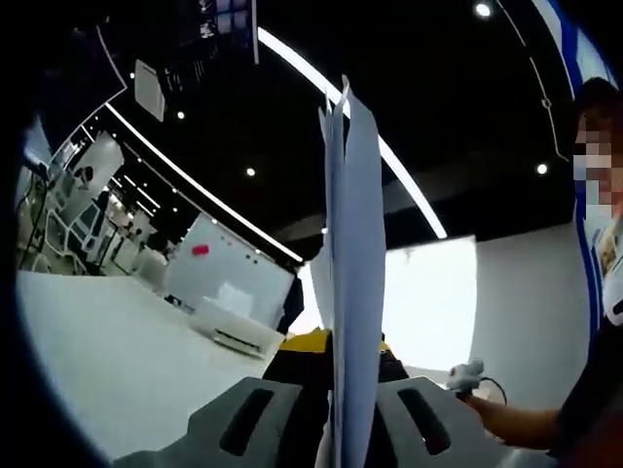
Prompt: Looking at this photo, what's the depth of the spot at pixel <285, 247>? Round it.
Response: Approximately 488 centimetres.

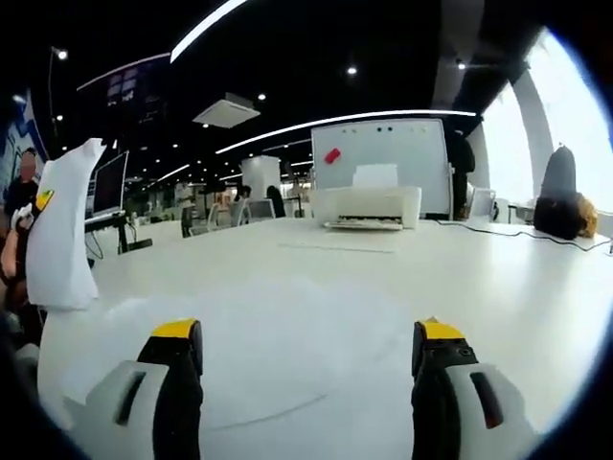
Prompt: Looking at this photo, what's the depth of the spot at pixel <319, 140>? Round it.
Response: Approximately 127 centimetres.

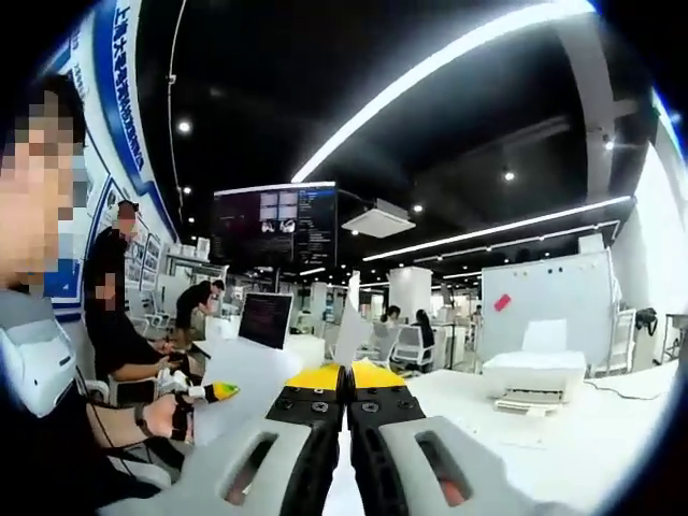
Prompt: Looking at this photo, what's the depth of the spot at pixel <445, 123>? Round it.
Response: Approximately 189 centimetres.

